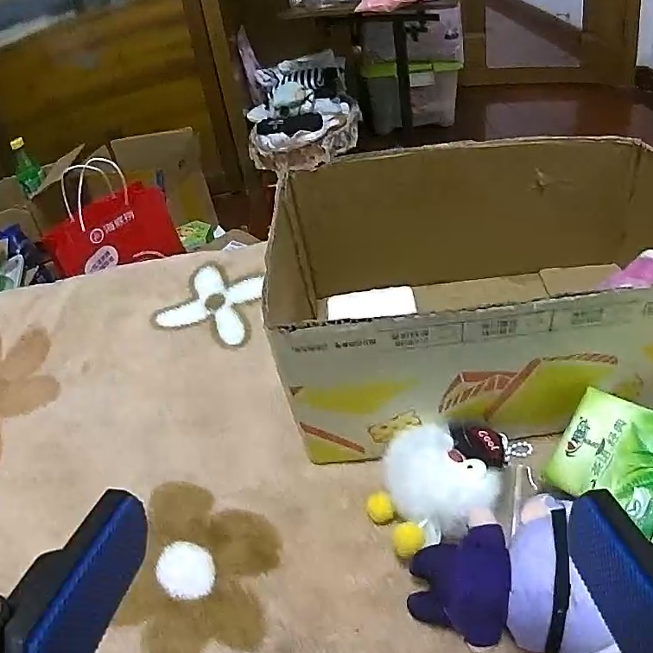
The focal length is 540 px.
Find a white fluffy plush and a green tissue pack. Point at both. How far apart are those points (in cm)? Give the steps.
White fluffy plush: at (434, 489), depth ≈ 23.8 cm
Green tissue pack: at (626, 450), depth ≈ 21.2 cm
Gap across the image ≈ 8.6 cm
Depth gap = 23.8 - 21.2 = 2.6 cm
Straight-line distance = sqrt(gap across the image^2 + depth gap^2) = sqrt(8.6^2 + 2.6^2) = 9.0 cm
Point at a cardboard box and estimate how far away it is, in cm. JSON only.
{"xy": [502, 235], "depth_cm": 35.5}
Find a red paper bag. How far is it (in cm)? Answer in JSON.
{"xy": [123, 227], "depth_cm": 87.0}
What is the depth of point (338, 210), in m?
0.334
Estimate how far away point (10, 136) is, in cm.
119.1
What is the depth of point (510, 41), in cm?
171.5
